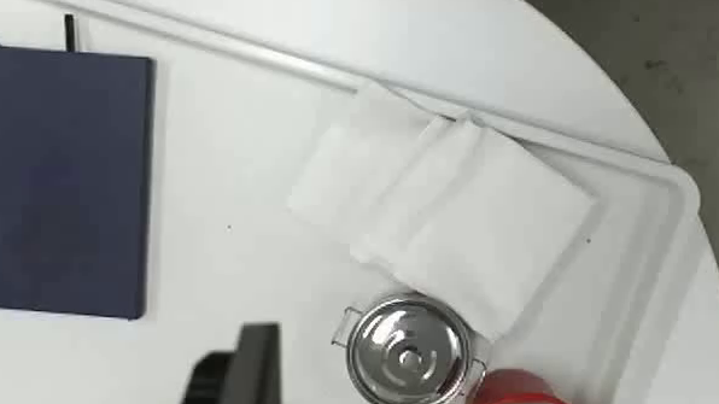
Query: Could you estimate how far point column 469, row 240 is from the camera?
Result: Roughly 27.8 in.
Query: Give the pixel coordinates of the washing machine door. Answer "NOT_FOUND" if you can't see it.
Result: NOT_FOUND
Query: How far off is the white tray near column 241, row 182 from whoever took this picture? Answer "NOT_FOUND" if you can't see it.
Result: 28.7 in.
